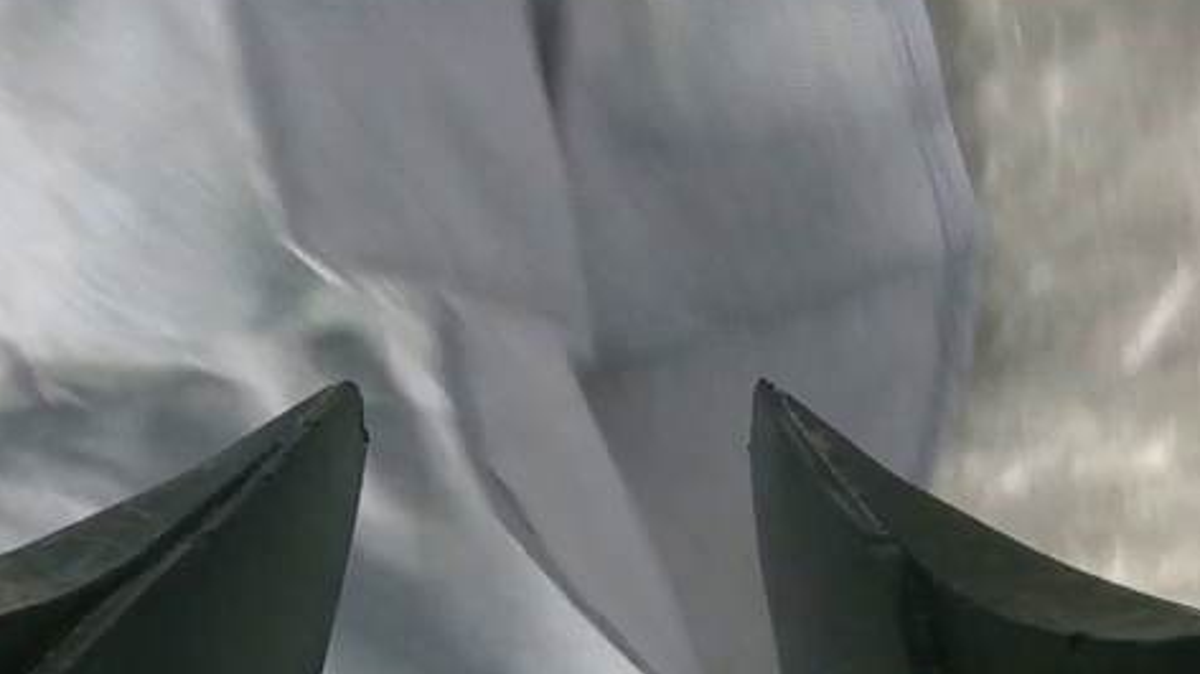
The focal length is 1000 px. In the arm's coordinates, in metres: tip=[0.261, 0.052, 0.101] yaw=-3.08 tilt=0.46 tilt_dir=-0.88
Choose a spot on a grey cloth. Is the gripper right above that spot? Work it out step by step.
Grey cloth: pixel (479, 75)
Where the gripper would land: (686, 173)
Gap right in the image ≈ -0.037 m
Gap up in the image ≈ 0.028 m
Image right, in the arm's axes = (cos(yaw), sin(yaw)) = (cos(-3.08), sin(-3.08)) = (-0.998, -0.062)
Image up, in the arm's axes = (-sin(yaw), cos(yaw)) = (0.062, -0.998)
Move = gap right * image right + gap up * image up = -0.037 * (-0.998, -0.062) + 0.028 * (0.062, -0.998) = (0.039, -0.026) m
Goal = tip + move = (0.261, 0.052) + (0.039, -0.026) = (0.300, 0.026) m
Distance to move = sqrt(0.039^2 + (-0.026)^2) = 0.047 m
Lined up (within 0.02 m)? 0.047 >= 0.02, so no
